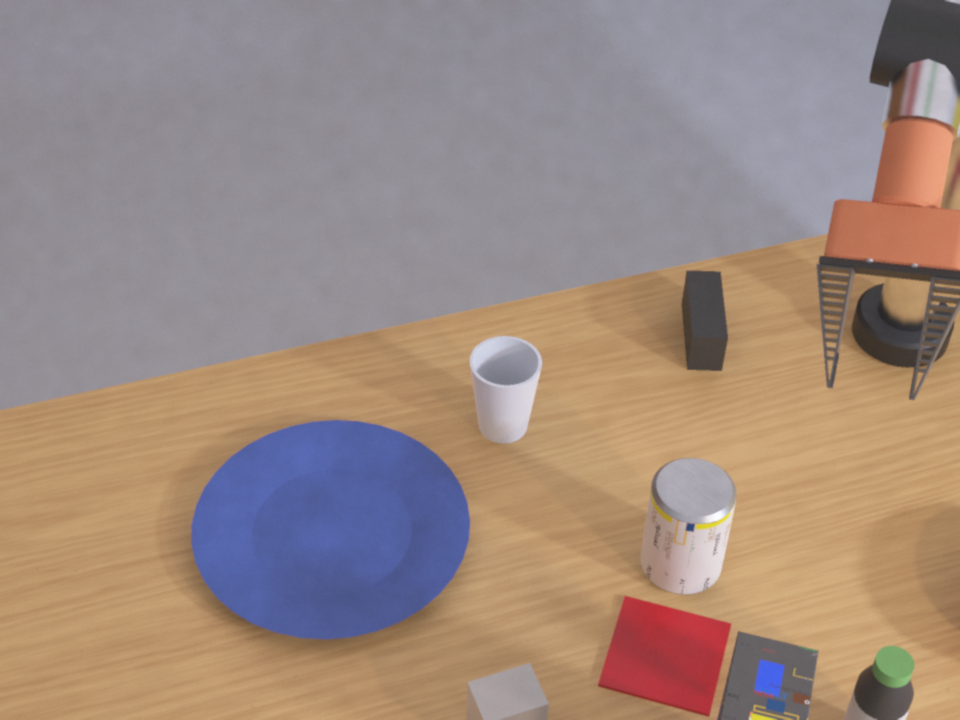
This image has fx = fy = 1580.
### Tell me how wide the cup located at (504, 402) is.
0.06 m.

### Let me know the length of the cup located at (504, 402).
0.10 m.

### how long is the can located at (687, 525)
0.12 m.

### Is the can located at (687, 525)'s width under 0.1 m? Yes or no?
Yes.

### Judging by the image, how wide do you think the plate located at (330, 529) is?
0.25 m.

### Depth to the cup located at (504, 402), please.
1.49 m.

